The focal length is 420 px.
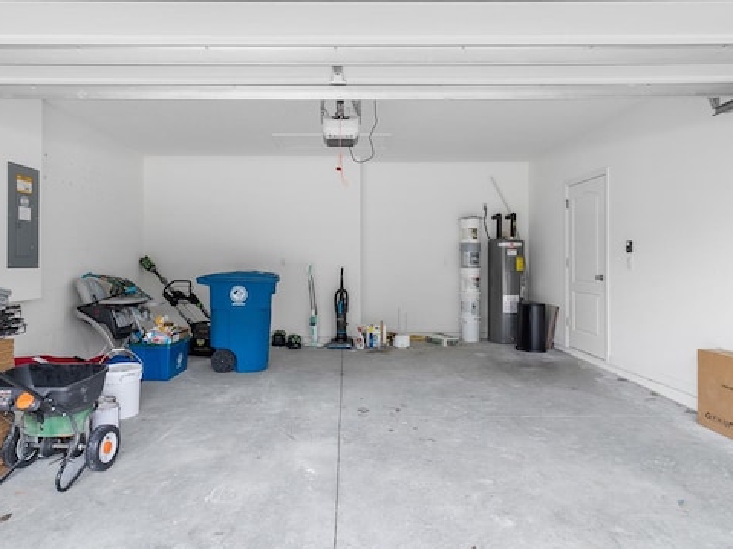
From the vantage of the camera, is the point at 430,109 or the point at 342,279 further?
the point at 342,279

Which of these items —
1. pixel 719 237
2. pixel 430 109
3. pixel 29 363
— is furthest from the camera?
pixel 430 109

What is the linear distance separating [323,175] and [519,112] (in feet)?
9.10

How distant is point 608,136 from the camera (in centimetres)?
458

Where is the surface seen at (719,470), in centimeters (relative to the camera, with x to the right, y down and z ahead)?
(196, 110, 250)

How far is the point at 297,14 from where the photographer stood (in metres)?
1.93

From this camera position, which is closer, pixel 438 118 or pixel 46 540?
pixel 46 540

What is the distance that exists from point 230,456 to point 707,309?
3636mm

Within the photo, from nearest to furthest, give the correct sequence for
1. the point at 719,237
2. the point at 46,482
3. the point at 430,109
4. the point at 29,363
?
the point at 46,482 < the point at 29,363 < the point at 719,237 < the point at 430,109

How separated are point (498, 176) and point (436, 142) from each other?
1584 mm

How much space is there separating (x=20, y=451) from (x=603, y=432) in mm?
3621

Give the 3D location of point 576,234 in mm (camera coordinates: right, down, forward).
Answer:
(2454, -465, 5212)

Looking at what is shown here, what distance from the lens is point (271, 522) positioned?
72.0 inches

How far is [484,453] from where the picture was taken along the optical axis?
2584 millimetres

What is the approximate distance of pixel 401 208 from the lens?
6322 mm

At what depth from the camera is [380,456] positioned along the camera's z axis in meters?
2.49

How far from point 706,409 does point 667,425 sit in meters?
0.28

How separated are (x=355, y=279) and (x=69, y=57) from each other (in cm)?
441

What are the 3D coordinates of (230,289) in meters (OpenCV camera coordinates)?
(-1.38, 0.16, 4.10)

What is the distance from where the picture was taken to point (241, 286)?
410cm

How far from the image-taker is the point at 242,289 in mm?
4107

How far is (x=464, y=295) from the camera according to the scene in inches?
241
